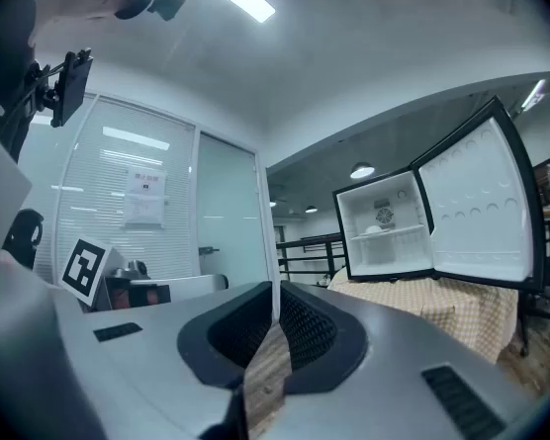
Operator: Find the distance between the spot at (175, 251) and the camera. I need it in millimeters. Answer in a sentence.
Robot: The spot at (175, 251) lies at roughly 1093 millimeters from the camera.
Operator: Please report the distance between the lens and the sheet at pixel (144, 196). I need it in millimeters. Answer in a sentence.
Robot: In this image, the depth of the sheet at pixel (144, 196) is roughly 956 millimeters.
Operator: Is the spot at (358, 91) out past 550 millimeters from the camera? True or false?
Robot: true
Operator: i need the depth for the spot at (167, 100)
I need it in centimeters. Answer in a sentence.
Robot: The distance from the camera to the spot at (167, 100) is 115.6 centimeters.
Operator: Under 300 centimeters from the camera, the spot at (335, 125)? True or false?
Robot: true
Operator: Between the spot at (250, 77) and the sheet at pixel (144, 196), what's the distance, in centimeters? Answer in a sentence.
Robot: A straight line from the spot at (250, 77) to the sheet at pixel (144, 196) would be 248.3 centimeters long.
